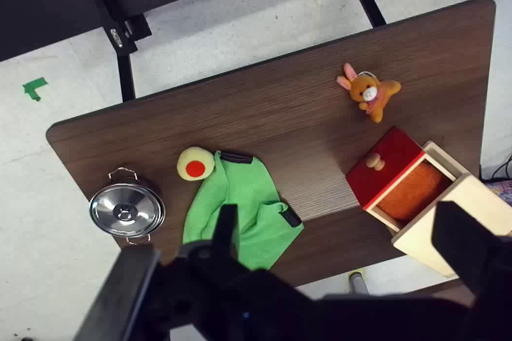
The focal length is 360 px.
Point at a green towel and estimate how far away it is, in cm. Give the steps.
Location: (251, 192)
Edges: (197, 191), (301, 231)
Span in the image = √((301 - 197)² + (231 - 191)²) = 111 px
Physical span ≈ 19.8 cm
Depth = focal length × physical span / span in the image = 360 × 19.8 / 111 = 64.2 cm
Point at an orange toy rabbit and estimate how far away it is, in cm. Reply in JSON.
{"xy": [373, 93], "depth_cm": 48.5}
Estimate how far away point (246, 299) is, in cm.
8.6
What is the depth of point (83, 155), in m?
0.52
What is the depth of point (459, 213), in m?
0.14
